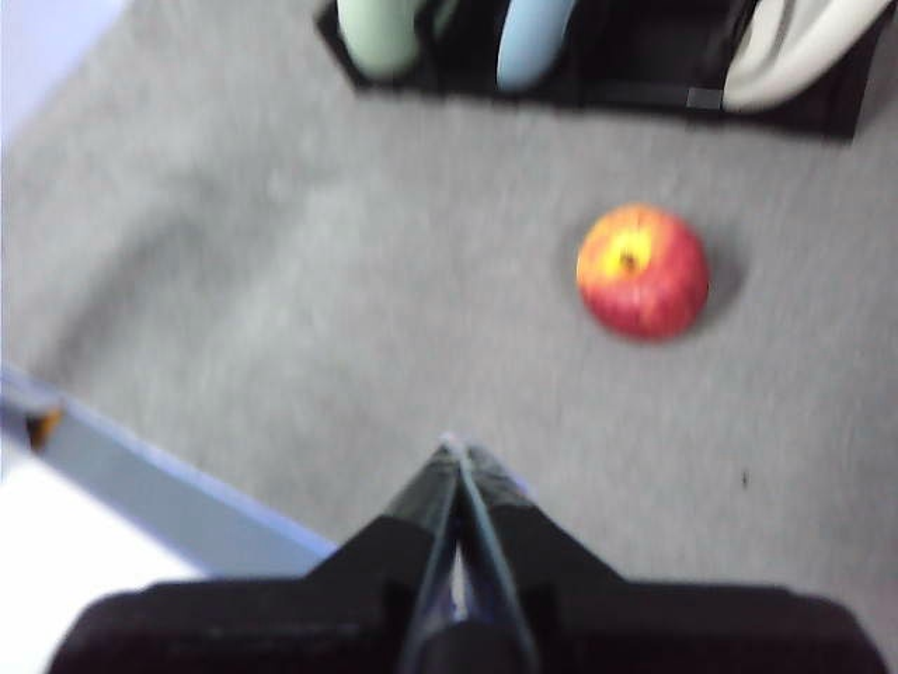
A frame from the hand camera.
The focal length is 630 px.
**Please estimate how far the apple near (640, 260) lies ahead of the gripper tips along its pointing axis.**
Approximately 209 millimetres

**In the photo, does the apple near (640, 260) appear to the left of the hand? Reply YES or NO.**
NO

